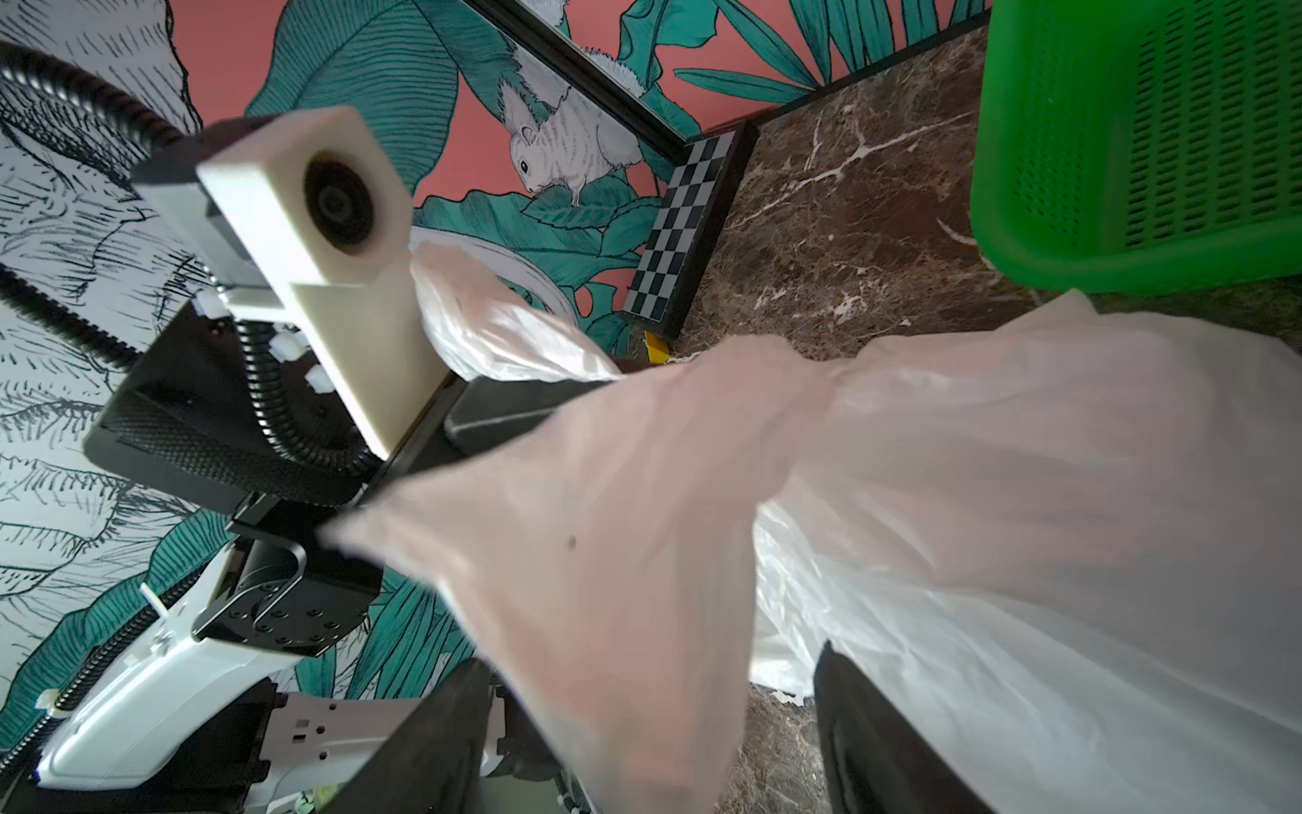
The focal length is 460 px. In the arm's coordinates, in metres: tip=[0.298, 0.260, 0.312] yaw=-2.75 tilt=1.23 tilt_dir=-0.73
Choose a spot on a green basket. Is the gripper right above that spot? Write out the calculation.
Green basket: at (1136, 176)
Going straight down, the gripper lands at: (1062, 707)
Gap right in the image ≈ 0.145 m
Gap up in the image ≈ 0.267 m
Image right, in the arm's axes = (cos(yaw), sin(yaw)) = (cos(-2.75), sin(-2.75)) = (-0.924, -0.382)
Image up, in the arm's axes = (-sin(yaw), cos(yaw)) = (0.382, -0.924)
Move = gap right · image right + gap up · image up = 0.145 · (-0.924, -0.382) + 0.267 · (0.382, -0.924) = (-0.032, -0.302) m
Target = tip + move = (0.298, 0.260) + (-0.032, -0.302) = (0.266, -0.042) m
Distance to move = √((-0.032)² + (-0.302)²) = 0.304 m
Lined up (within 0.02 m)? 0.304 ≥ 0.02, so no
